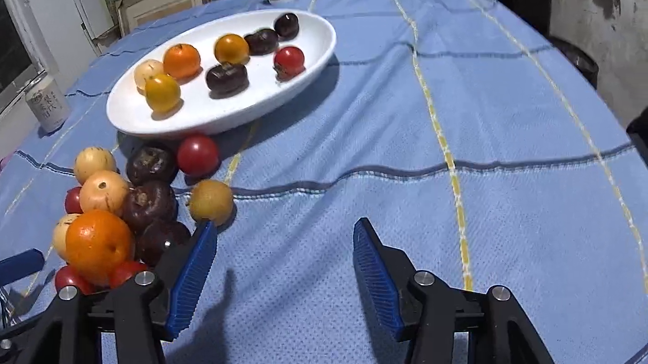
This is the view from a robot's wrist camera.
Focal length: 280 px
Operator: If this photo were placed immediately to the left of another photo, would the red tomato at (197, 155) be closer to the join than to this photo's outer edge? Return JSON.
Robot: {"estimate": "no"}
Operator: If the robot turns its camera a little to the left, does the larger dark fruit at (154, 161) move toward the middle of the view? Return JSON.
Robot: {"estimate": "yes"}
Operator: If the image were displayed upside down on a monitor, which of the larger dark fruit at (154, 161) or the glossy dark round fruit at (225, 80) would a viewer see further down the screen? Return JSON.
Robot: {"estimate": "the glossy dark round fruit"}
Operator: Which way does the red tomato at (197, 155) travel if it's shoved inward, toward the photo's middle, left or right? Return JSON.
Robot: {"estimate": "right"}
